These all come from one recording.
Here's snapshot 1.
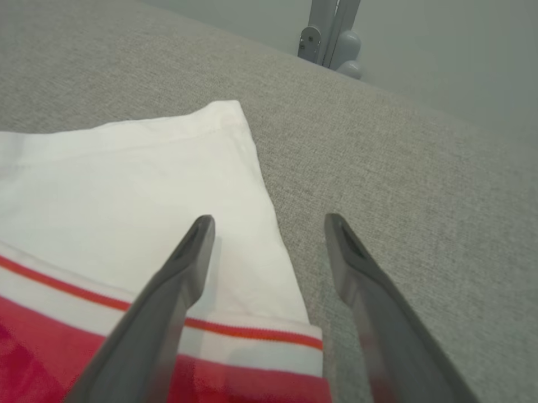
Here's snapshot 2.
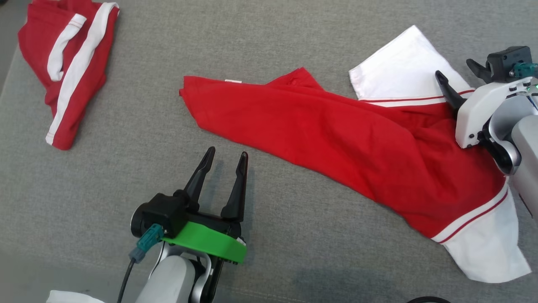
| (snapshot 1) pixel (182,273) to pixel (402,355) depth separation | 2.0 cm |
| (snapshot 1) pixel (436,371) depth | 5.6 cm |
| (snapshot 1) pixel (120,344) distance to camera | 6.0 cm |
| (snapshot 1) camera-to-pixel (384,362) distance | 6.3 cm |
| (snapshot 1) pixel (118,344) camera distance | 5.9 cm |
